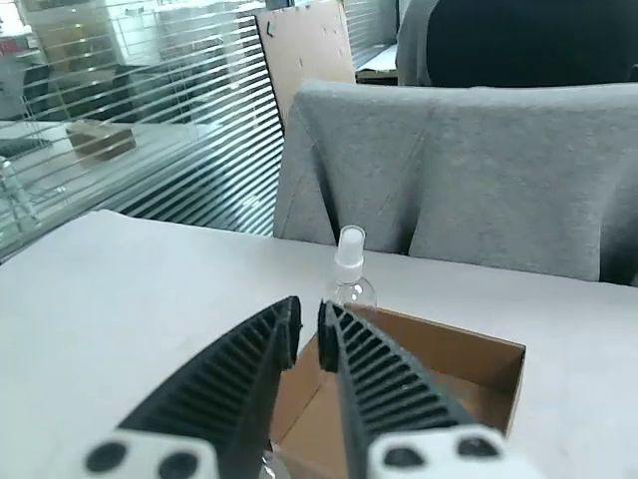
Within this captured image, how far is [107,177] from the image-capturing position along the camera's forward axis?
852 millimetres

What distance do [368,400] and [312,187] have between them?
0.461m

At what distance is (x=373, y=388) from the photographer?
94 millimetres

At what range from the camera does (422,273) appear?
0.507 metres

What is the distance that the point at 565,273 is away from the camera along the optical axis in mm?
476

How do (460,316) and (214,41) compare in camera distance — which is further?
(214,41)

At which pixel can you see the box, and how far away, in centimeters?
(449, 353), 37.1 centimeters

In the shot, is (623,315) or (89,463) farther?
(623,315)

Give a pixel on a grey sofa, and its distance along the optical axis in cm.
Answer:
[469,170], 43.8 cm

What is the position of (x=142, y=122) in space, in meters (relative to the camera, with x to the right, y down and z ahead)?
(-0.369, -0.235, 0.902)

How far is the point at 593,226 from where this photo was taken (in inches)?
17.24

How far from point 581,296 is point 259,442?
43.9cm

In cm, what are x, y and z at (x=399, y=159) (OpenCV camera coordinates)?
(7.5, -8.3, 46.3)

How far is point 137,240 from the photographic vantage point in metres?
0.638

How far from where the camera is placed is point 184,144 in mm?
1006

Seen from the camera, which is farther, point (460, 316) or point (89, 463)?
point (460, 316)

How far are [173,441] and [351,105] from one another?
42.0 centimetres

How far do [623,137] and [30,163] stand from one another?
2.663 feet

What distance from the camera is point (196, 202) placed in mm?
1058
